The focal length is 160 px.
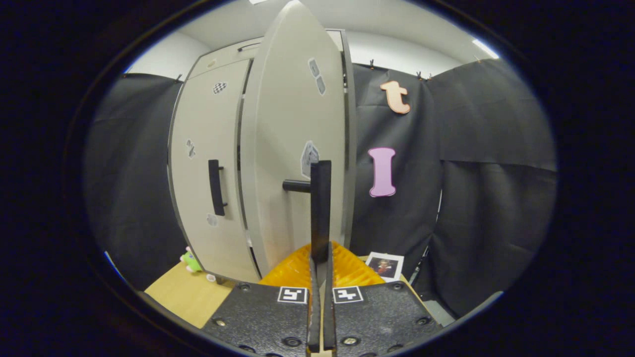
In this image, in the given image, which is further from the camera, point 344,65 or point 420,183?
point 420,183

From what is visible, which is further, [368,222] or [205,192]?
[368,222]

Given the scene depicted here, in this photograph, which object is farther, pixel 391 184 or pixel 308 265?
pixel 391 184

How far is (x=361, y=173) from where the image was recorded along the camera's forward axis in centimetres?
88.3

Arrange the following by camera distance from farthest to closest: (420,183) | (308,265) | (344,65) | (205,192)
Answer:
(420,183), (205,192), (344,65), (308,265)

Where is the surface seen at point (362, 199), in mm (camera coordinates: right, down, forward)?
(259, 116, 906)

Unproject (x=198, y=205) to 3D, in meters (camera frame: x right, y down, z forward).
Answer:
(-0.336, 0.072, 0.345)

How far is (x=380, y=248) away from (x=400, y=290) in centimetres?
109.1

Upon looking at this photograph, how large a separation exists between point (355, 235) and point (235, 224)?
784 mm

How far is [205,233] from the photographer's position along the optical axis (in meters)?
0.36

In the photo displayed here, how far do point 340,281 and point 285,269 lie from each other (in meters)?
0.04

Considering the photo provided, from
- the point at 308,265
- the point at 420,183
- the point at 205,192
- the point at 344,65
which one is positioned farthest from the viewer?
the point at 420,183

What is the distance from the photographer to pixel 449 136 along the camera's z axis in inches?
27.44

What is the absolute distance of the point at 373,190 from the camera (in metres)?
0.88

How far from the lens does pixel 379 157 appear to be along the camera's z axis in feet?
2.78

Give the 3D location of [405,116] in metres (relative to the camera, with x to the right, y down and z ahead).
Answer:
(0.536, -0.463, 0.807)

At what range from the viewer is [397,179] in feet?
2.85

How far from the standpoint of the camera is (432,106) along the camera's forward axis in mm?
765

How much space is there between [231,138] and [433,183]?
1092mm

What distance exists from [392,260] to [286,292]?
714 mm

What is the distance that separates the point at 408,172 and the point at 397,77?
0.77 m

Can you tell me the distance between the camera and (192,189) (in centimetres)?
33.6

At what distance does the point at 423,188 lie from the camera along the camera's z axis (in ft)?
2.81
